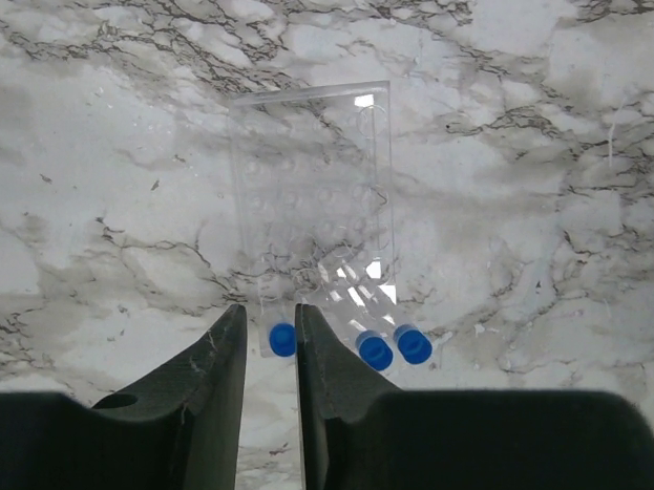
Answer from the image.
Input: Is the blue cap at <280, 338> left or right of the gripper, and by how much?
Output: Right 0.1 centimeters
Input: remaining end effector advance to the blue cap at <280, 338>?
Output: 1.3 centimeters
